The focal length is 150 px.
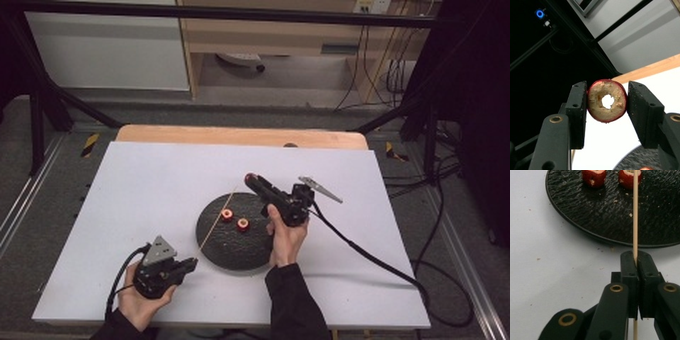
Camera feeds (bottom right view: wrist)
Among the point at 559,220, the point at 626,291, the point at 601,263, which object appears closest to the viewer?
the point at 626,291

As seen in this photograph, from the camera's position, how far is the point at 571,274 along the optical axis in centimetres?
14.6

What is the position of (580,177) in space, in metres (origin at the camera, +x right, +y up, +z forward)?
(-0.018, 0.101, 0.205)

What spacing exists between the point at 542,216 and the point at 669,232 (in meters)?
0.143

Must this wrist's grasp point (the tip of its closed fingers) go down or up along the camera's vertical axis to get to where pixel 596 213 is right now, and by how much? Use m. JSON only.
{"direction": "up", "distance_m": 0.053}

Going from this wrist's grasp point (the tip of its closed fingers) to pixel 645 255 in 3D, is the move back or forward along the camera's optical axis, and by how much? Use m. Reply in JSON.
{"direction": "back", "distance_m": 0.019}

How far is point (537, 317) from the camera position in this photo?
127mm

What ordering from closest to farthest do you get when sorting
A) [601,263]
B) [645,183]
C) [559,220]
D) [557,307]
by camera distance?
[557,307], [601,263], [559,220], [645,183]

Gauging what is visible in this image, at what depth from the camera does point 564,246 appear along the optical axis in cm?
16.3

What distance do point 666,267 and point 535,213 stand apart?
157 millimetres

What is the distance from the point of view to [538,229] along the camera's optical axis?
175 mm

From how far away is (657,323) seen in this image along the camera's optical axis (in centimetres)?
7.0

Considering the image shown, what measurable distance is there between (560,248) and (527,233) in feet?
0.132

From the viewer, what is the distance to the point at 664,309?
0.196ft

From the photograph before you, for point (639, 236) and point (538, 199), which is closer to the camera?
point (639, 236)

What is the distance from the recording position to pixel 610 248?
161mm

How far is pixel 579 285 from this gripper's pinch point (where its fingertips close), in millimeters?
54

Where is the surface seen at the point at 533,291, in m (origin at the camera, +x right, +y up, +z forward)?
(-0.051, -0.031, 0.139)

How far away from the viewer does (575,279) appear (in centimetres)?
14.4

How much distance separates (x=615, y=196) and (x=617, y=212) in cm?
3.1

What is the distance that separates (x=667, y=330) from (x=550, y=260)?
0.121 m

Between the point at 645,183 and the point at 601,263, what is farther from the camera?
the point at 645,183

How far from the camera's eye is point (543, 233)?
17.2cm

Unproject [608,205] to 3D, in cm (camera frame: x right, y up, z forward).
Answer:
(1.7, 5.8, 18.2)

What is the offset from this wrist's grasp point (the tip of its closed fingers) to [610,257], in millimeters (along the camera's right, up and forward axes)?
(-11, 5, 45)

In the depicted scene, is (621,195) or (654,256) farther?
(621,195)

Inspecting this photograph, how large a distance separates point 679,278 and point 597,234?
9.2 centimetres
